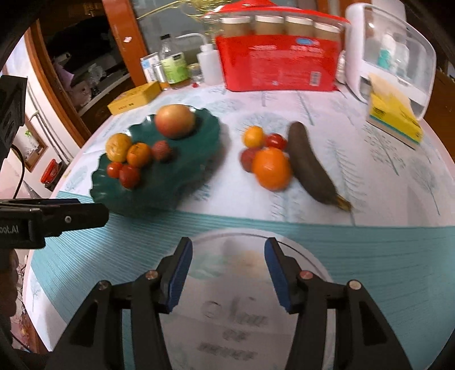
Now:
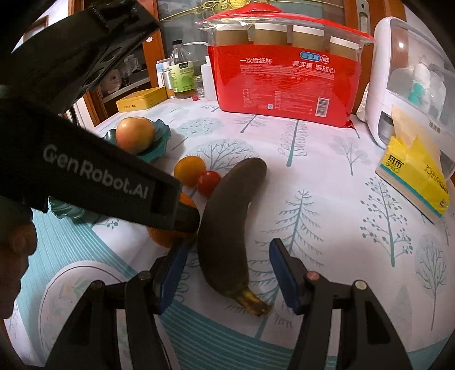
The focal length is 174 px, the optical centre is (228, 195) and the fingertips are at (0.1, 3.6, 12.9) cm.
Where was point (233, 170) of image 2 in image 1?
[293, 130]
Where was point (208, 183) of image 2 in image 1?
[280, 142]
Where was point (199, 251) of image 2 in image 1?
[304, 183]
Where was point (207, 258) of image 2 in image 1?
[314, 183]
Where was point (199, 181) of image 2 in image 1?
[273, 142]
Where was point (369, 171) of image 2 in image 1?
[362, 121]
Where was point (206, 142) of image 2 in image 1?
[241, 117]
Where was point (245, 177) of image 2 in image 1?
[304, 134]
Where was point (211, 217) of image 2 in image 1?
[301, 162]
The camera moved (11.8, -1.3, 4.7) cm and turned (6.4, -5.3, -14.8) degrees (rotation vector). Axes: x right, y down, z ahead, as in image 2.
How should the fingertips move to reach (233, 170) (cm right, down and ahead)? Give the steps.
Match in image 1: (293, 130)
Lens distortion: too large to triangulate
Depth ≈ 16.4 cm
Right of the camera = (x - centre x) * depth / focal length = (233 - 228) * 16.4 / 174 = 0.5 cm
Down from the camera = (y - centre y) * depth / focal length = (170 - 195) * 16.4 / 174 = -2.4 cm
From the fingertips = (right, down, depth) - fingertips = (0.5, -2.4, 16.4) - (0.1, 3.6, 12.9) = (0.4, -6.0, 3.5) cm
Would closing now pinch that exact spot? no
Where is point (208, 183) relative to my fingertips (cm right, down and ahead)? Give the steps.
Match in image 1: (280, 142)
Lens distortion: small
Corrected for the turn = (280, 142) rotated by (-6.4, 5.3, 14.8) degrees = (306, 178)
Parallax in x = 306 - 208 = 98 px
Pixels from centre = 306 - 228 = 78 px
Depth = (focal length * move right - pixels from centre * move ahead) / parallax = (174 * 11.8 - 78 * 4.7) / 98 = (2053.2 - 366.6) / 98 = 1686.6 / 98 = 17.2 cm
Right of the camera = (x - centre x) * depth / focal length = (208 - 228) * 17.2 / 174 = -2.0 cm
Down from the camera = (y - centre y) * depth / focal length = (183 - 195) * 17.2 / 174 = -1.2 cm
From the fingertips = (right, down, depth) - fingertips = (-2.0, -1.2, 17.2) - (0.1, 3.6, 12.9) = (-2.1, -4.8, 4.3) cm
Would closing now pinch that exact spot? no
